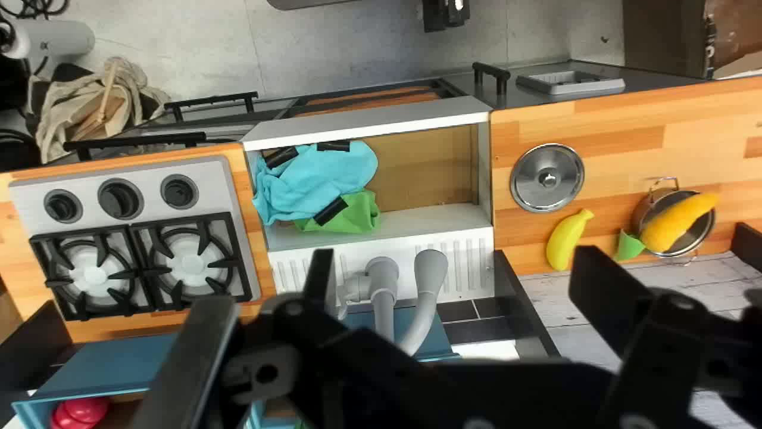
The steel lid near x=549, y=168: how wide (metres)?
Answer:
0.099 metres wide.
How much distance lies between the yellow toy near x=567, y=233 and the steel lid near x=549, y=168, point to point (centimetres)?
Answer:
Around 10.0 centimetres.
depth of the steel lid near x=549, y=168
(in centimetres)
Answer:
That's 58.7 centimetres.
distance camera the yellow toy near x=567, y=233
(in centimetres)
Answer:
Maybe 61.6 centimetres.
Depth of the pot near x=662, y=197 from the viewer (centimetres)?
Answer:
Approximately 60.2 centimetres.
